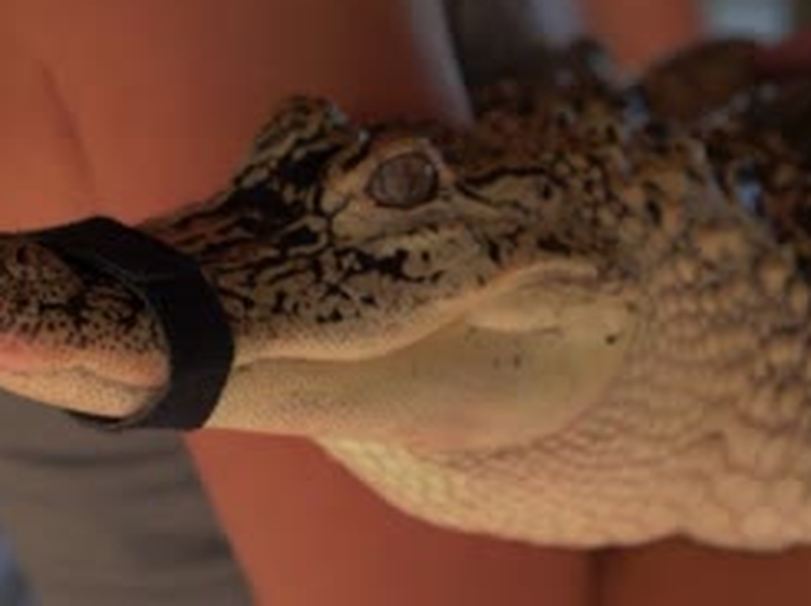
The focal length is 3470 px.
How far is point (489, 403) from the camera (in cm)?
74.2
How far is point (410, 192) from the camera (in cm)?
72.9
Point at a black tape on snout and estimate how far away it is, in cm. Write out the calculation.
Position in the image: (169, 307)
Endpoints: (103, 219), (209, 413)
Apparent size = sqrt((209 - 103)^2 + (413 - 219)^2) = 221 px
True size: about 4.3 cm
Depth = focal length * true size / apparent size = 3470 * 4.3 / 221 = 67.5 cm
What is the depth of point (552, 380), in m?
0.753
